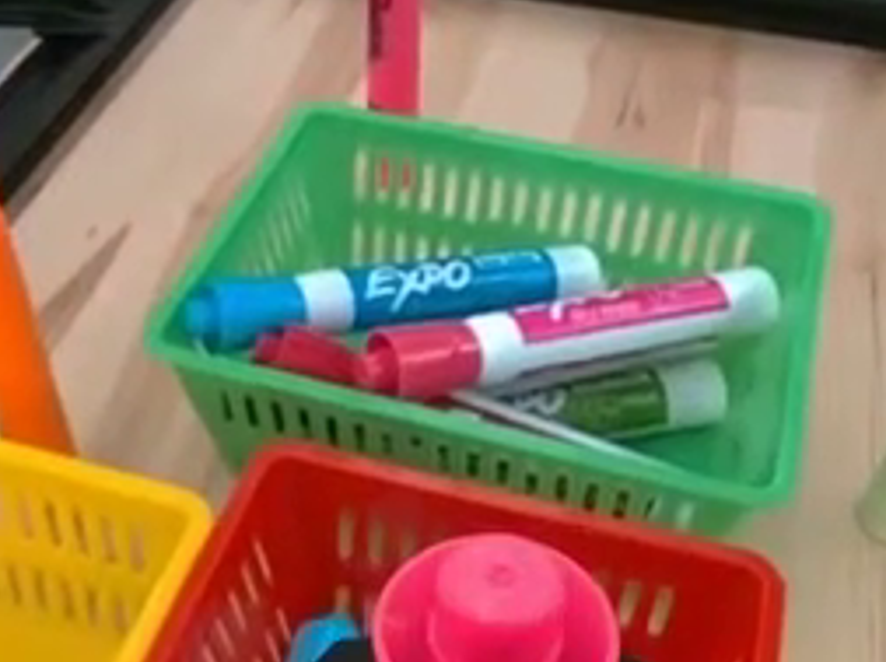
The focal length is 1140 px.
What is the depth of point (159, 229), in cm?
38.6
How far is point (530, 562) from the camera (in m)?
0.082
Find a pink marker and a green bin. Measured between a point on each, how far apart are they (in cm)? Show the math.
Pink marker: at (495, 621), depth ≈ 7.8 cm
Green bin: at (379, 187), depth ≈ 34.0 cm
Offset across the image ≈ 10.2 cm
Depth offset = 34.0 - 7.8 = 26.2 cm
Total distance = sqrt(offset across the image^2 + depth offset^2) = sqrt(10.2^2 + 26.2^2) = 28.1 cm
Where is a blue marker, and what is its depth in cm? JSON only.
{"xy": [341, 299], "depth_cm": 28.3}
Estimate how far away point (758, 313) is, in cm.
29.4
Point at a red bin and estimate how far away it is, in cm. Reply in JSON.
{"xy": [334, 516], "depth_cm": 25.1}
